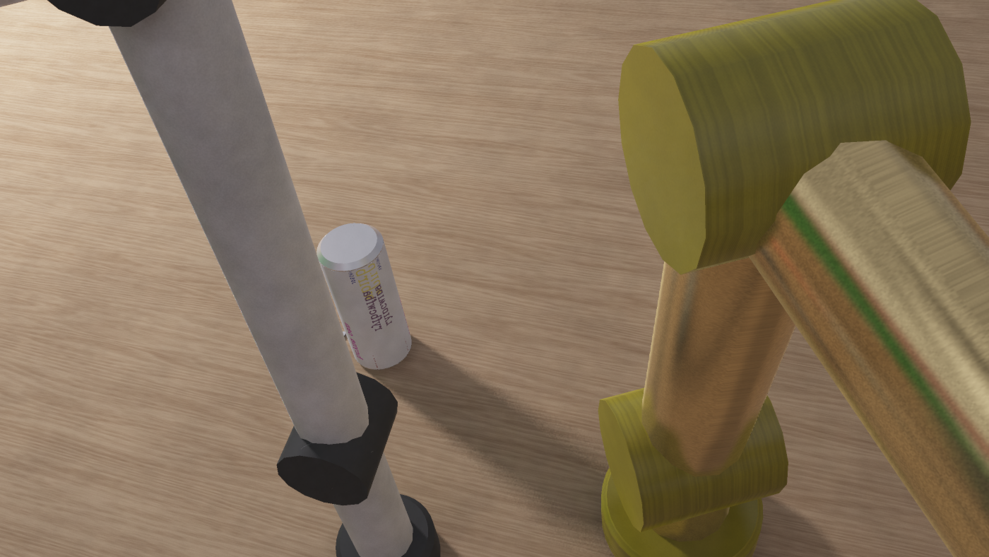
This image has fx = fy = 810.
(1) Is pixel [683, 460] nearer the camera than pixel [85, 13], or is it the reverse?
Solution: Pixel [85, 13] is nearer.
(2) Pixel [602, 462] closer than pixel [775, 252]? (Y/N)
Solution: N
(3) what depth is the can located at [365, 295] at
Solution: 64.2 cm, roughly.
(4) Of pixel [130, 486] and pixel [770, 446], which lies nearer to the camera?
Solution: pixel [770, 446]
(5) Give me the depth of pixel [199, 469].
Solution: I'd say 66.5 cm.
